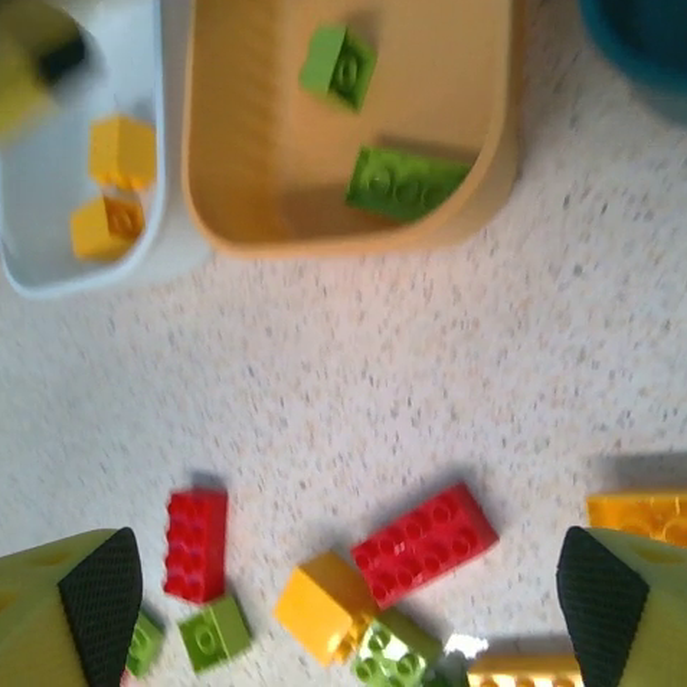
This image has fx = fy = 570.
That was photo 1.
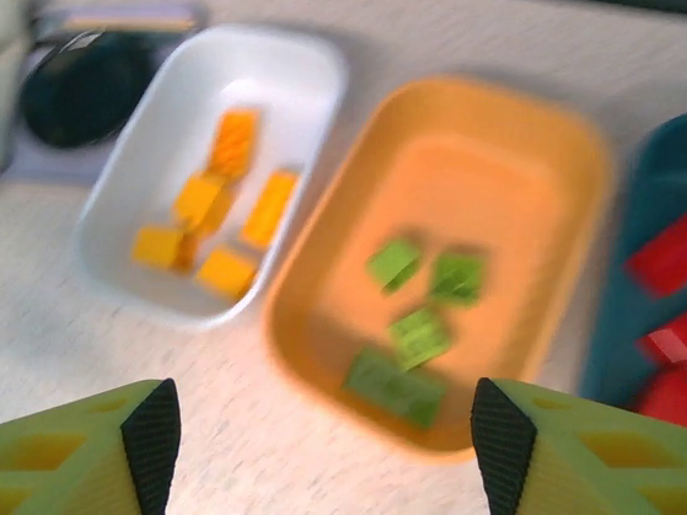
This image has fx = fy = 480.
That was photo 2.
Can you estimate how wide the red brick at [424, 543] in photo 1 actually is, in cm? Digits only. 3
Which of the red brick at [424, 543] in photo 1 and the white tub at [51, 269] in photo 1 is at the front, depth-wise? red brick
